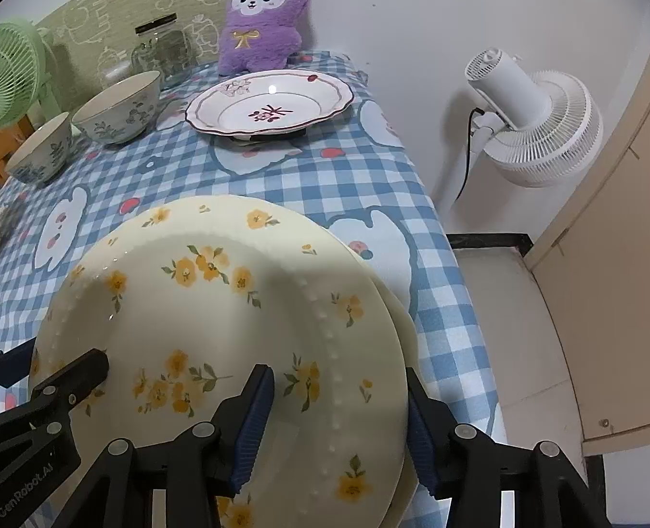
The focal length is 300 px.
The range from the camera to the cream yellow-flowered plate at (219,334) is 13.6 centimetres.
From the viewpoint of this photo, the surface at (401,297) is 17.9 centimetres away.
The vector from the surface at (513,263) to the cream yellow-flowered plate at (219,334) has a length of 129.3 centimetres.
